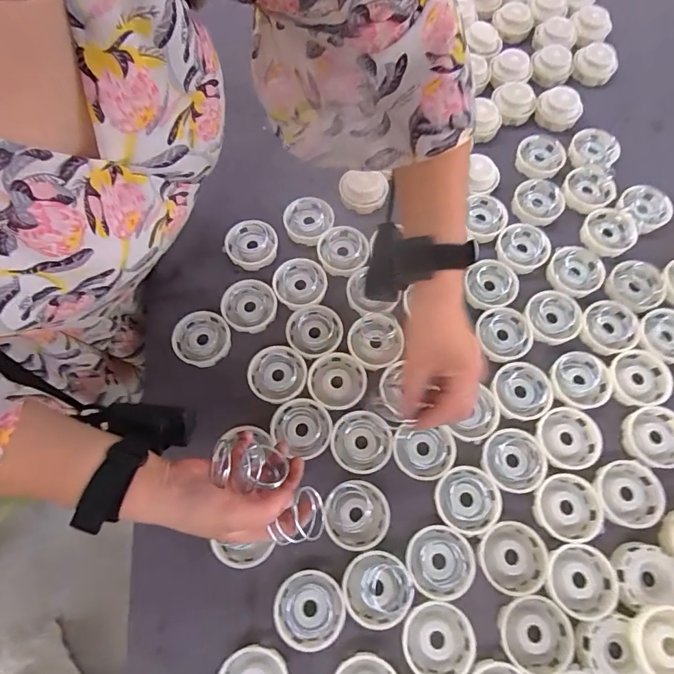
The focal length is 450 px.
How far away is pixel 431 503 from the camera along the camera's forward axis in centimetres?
44.9

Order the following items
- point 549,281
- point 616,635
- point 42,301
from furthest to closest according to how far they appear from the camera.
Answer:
point 549,281 → point 616,635 → point 42,301

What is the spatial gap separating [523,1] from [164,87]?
27.39 inches

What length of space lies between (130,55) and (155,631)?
455mm

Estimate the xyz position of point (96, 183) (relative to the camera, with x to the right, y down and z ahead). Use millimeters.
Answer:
(-145, -92, 272)

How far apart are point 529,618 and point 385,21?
0.49 meters

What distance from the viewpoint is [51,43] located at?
0.22 meters

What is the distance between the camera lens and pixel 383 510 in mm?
440

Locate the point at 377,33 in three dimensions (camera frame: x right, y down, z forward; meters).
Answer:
(0.026, -0.198, 0.295)

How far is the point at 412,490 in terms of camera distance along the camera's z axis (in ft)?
1.49

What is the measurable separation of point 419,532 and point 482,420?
0.431ft

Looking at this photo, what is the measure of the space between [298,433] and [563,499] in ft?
0.88

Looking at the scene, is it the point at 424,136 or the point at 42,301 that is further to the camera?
the point at 424,136

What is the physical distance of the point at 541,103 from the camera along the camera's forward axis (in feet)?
2.06

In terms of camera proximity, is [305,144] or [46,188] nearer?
[46,188]

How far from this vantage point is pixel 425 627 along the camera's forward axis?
1.327ft

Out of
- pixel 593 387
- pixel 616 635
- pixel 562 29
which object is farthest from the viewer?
pixel 562 29

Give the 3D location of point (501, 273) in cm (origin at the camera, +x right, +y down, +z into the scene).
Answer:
(19.5, -7.5, 53.5)

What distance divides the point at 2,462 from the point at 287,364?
10.32 inches

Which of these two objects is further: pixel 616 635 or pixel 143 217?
pixel 616 635

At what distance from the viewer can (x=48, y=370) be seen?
474mm

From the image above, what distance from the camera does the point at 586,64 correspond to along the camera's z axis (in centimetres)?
65.1

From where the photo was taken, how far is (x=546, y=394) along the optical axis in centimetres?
48.2
